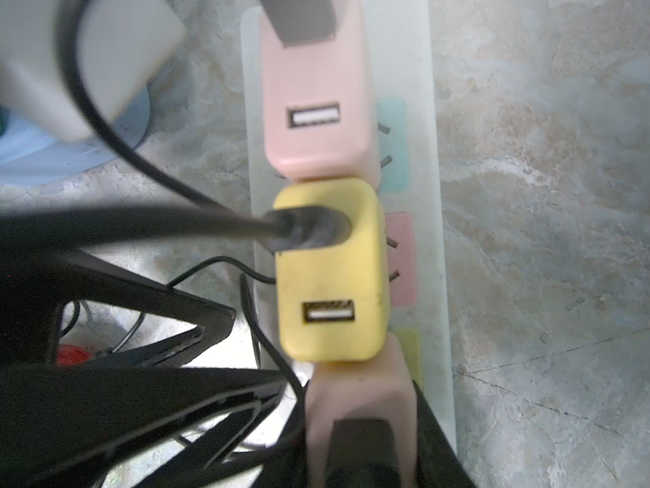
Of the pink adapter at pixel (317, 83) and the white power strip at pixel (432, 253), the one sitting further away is the white power strip.
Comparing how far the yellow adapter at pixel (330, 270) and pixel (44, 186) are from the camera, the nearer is the yellow adapter at pixel (330, 270).
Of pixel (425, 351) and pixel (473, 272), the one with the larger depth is pixel (473, 272).
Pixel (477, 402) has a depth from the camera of 13.0 cm.
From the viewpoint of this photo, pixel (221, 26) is 14.5 cm away.
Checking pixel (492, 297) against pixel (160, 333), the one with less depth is pixel (492, 297).
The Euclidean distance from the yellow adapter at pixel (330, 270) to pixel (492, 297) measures 10.8 cm.
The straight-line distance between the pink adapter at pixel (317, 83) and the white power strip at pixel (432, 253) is 7.3 cm.
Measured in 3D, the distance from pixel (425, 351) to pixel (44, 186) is 20.8 cm.
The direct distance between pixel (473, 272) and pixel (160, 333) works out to 16.3 cm.
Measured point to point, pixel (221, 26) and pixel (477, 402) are 22.0 cm apart.
